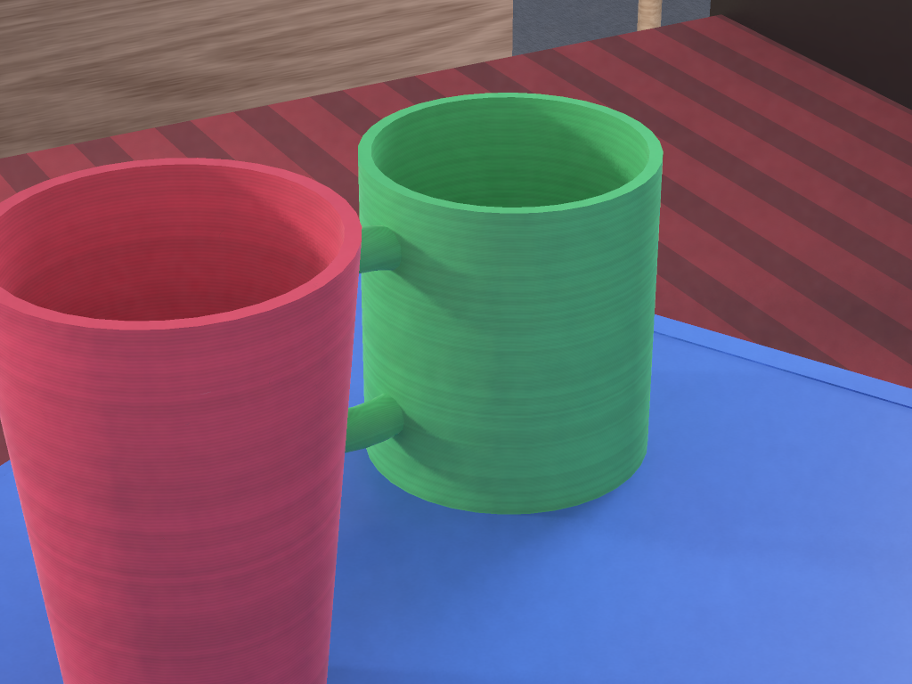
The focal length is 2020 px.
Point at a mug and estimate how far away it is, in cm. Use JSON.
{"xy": [507, 299], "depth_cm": 44.0}
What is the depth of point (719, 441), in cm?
49.6
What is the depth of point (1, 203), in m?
0.36
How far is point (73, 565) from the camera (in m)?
0.35
